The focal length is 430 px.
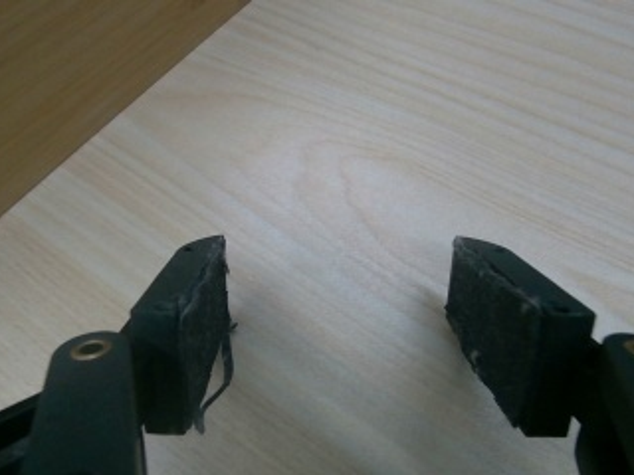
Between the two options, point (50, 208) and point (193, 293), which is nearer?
point (193, 293)

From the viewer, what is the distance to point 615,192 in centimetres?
12.8

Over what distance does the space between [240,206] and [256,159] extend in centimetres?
1.8

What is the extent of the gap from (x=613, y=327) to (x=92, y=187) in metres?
0.148

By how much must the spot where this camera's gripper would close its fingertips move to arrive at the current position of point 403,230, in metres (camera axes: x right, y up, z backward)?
(0.020, 0.008, -0.010)

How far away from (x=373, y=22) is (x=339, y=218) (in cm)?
9.0

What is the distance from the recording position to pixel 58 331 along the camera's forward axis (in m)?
0.107

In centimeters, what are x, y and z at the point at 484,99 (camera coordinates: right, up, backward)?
(5.6, 4.6, -14.7)

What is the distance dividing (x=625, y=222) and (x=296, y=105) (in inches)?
4.09

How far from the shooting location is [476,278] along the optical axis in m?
0.083

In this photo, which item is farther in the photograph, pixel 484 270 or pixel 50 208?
pixel 50 208

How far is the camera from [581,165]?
0.133 metres

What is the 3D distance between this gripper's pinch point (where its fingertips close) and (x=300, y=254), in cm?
1.1

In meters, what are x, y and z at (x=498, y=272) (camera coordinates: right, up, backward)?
(0.032, -0.006, -0.078)

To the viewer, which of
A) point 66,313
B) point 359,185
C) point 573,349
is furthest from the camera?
point 359,185

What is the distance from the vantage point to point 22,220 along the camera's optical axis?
12.2 cm

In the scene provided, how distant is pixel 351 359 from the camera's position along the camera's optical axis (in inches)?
4.12

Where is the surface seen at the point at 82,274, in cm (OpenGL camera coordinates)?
(-6.4, -1.0, -11.5)

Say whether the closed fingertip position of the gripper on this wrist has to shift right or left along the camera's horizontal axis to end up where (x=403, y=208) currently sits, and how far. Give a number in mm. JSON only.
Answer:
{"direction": "right", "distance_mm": 20}

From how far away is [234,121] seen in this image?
5.57 inches

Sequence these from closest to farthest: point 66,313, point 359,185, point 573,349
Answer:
point 573,349, point 66,313, point 359,185

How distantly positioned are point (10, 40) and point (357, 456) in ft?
0.423

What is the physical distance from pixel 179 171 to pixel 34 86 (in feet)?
0.144

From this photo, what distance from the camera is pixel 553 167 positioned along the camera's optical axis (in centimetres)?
13.3

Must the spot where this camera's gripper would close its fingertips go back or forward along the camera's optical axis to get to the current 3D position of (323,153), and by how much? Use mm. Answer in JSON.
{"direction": "forward", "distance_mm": 23}

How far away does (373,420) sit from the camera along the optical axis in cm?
9.8
